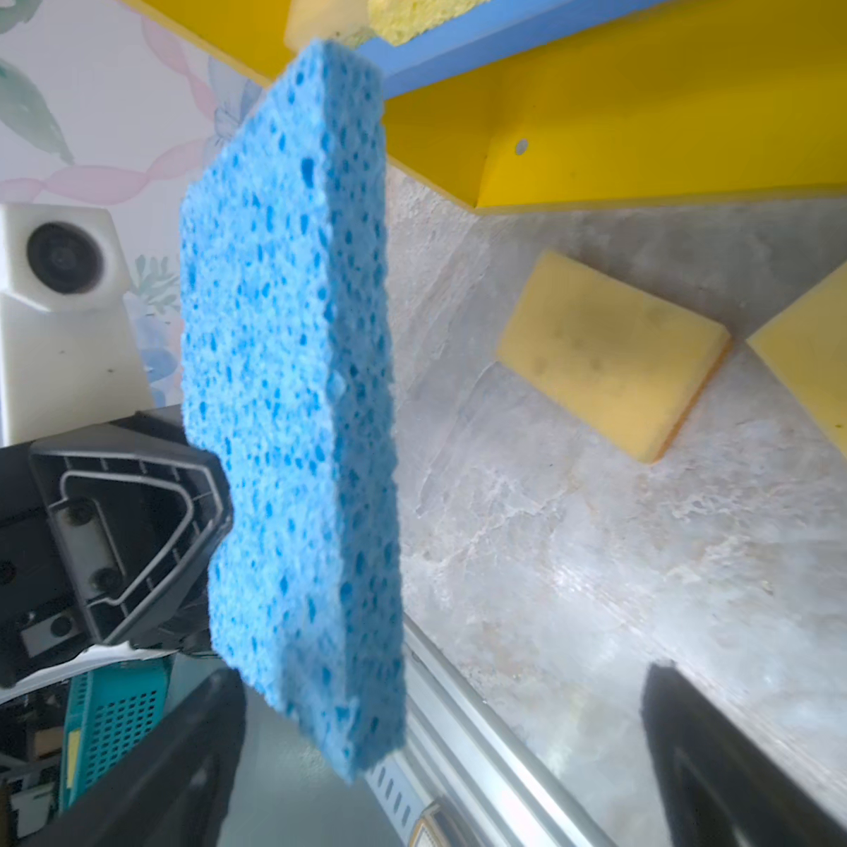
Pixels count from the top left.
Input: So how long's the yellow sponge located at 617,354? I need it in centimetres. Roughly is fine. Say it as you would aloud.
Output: Twelve centimetres
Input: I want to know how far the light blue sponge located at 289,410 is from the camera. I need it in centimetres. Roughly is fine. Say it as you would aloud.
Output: Nine centimetres
